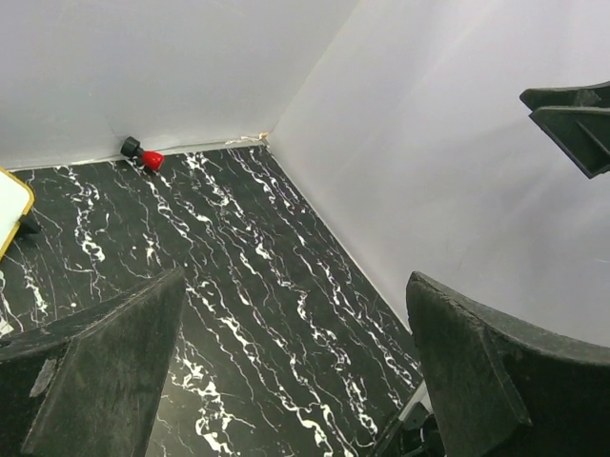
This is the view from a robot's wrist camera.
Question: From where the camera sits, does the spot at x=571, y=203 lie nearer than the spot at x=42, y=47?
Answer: no

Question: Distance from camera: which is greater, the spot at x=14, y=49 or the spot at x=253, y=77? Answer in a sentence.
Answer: The spot at x=253, y=77 is the farther one.

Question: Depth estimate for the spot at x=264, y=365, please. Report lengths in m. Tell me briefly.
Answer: About 0.627 m.

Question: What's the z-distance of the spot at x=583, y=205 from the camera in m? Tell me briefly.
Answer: Depth: 0.660 m.

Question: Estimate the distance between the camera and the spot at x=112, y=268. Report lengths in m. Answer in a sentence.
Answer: It's roughly 0.585 m from the lens.

